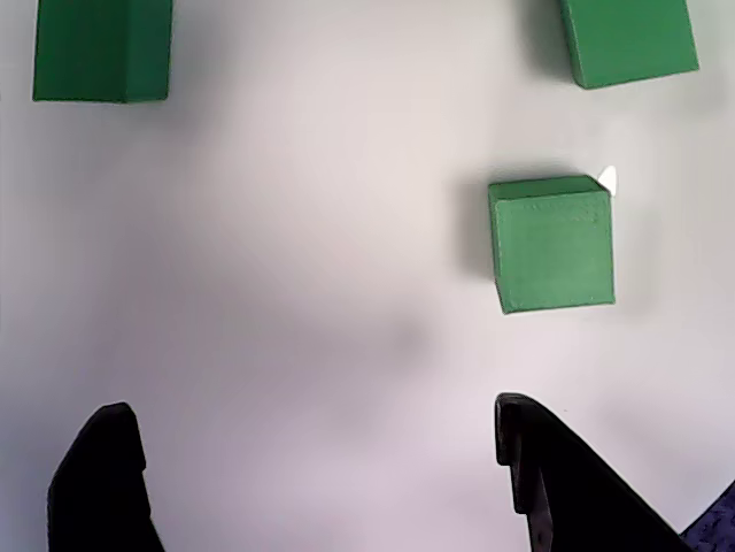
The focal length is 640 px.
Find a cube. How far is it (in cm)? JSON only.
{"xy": [552, 224], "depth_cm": 11.6}
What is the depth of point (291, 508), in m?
0.148
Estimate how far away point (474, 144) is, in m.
0.129
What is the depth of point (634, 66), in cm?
10.3
